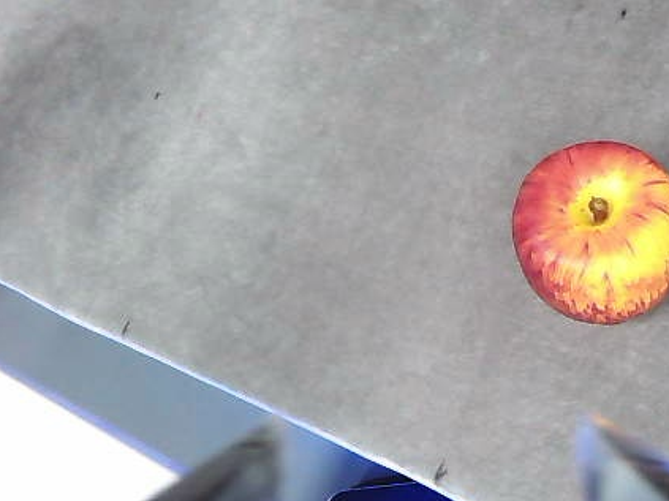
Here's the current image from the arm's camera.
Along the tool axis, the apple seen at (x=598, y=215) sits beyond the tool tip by 15.8 centimeters.
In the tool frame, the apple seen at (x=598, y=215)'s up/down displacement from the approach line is 0.2 centimeters up.
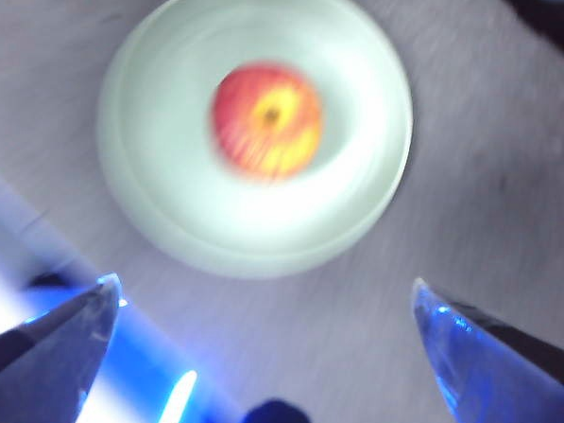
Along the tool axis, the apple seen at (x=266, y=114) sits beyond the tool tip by 12.9 centimeters.
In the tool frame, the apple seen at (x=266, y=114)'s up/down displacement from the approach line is 3.5 centimeters up.
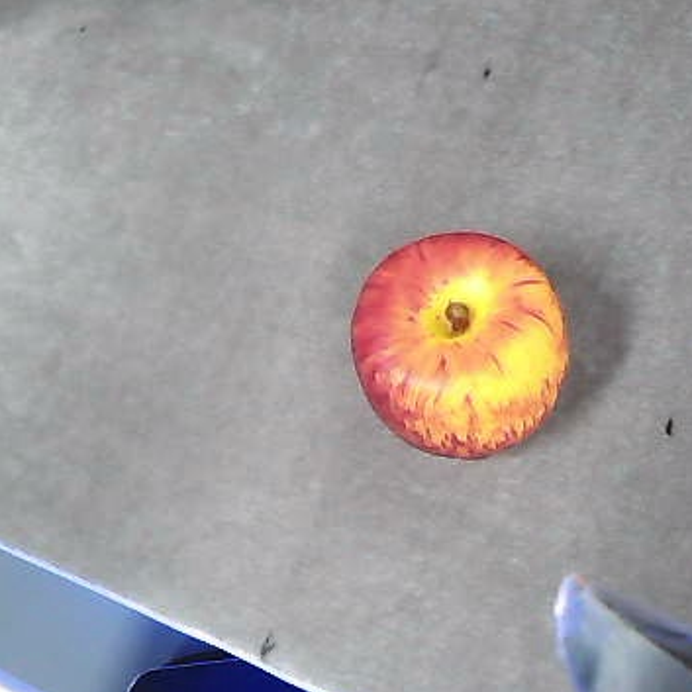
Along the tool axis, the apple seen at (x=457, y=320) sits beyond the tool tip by 15.9 centimeters.
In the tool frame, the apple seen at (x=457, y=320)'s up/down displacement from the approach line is 0.4 centimeters up.
